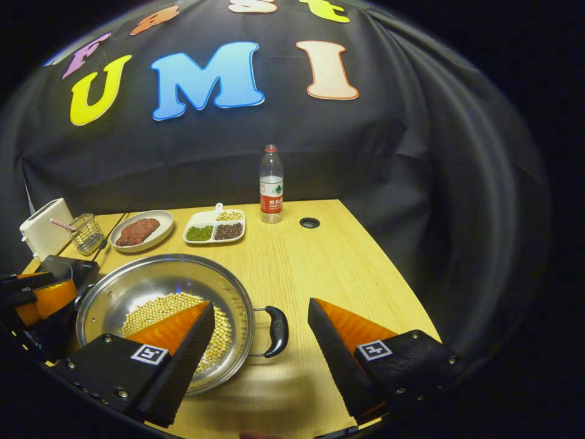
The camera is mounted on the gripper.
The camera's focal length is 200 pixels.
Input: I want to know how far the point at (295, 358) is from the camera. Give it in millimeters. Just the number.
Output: 195
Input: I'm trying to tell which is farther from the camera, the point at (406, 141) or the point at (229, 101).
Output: point at (406, 141)
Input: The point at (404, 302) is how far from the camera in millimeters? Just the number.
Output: 279
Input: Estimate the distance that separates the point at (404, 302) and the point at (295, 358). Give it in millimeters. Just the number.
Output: 218
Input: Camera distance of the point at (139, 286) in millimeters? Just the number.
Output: 239
